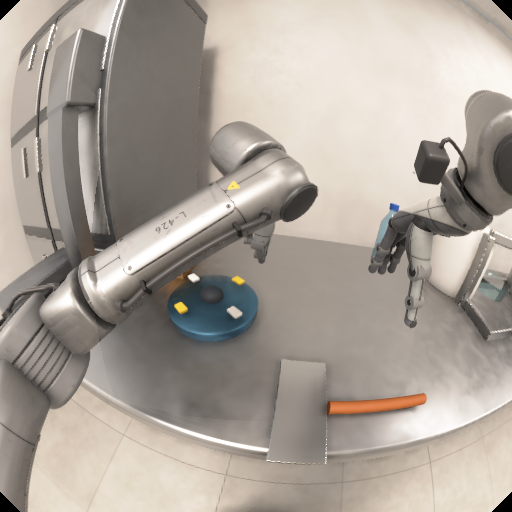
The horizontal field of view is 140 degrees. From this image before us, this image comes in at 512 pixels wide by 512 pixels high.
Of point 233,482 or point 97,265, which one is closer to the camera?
point 97,265

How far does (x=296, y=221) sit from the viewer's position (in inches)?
45.85

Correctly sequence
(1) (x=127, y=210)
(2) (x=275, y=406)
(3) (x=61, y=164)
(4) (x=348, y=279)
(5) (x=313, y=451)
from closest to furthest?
(5) (x=313, y=451), (2) (x=275, y=406), (3) (x=61, y=164), (1) (x=127, y=210), (4) (x=348, y=279)

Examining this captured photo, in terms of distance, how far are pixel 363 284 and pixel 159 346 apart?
0.54 meters

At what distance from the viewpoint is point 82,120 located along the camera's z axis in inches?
12.92

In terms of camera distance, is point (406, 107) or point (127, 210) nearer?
point (127, 210)

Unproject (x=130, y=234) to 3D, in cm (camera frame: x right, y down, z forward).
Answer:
(-11.6, -2.0, 17.0)

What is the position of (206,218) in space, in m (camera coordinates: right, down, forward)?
(-0.042, -0.032, 0.172)

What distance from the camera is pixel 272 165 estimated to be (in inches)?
7.43

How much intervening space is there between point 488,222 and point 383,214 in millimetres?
1104

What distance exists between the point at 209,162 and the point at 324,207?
0.69 m

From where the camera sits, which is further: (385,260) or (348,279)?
(348,279)

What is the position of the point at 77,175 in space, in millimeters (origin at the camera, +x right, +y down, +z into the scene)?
(-426, -192, 346)

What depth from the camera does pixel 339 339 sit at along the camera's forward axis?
14.78 inches

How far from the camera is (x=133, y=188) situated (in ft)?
1.68

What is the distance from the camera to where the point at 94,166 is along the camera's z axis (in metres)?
0.39

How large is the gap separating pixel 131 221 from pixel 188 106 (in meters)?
0.54

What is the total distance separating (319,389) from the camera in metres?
0.27

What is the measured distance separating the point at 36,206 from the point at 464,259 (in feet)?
5.07

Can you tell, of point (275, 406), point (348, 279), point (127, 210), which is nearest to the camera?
point (275, 406)

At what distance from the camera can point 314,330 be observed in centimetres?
39.9

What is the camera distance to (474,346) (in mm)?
293

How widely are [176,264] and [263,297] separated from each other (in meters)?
0.35
